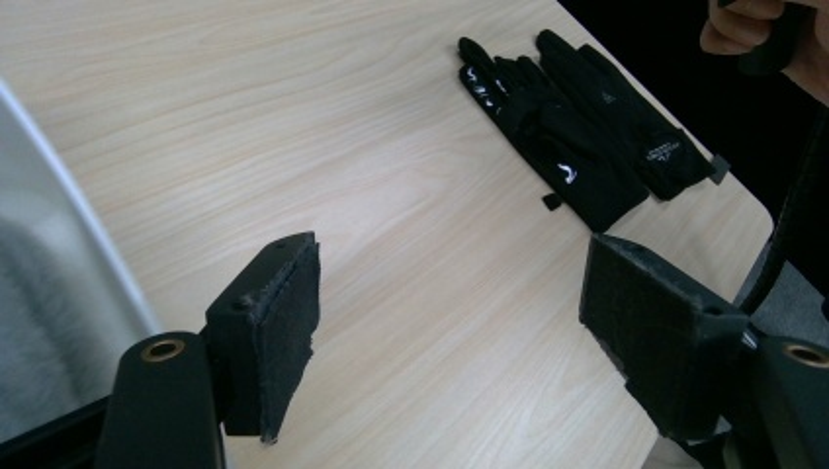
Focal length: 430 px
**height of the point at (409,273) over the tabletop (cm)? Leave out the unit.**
0.0

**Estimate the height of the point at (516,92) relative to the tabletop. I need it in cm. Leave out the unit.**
1.5

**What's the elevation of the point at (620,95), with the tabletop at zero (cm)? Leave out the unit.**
1.6

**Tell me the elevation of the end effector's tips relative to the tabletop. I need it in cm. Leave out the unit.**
15.2

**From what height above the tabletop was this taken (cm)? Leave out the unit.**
24.8

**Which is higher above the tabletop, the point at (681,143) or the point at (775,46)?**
point at (775,46)

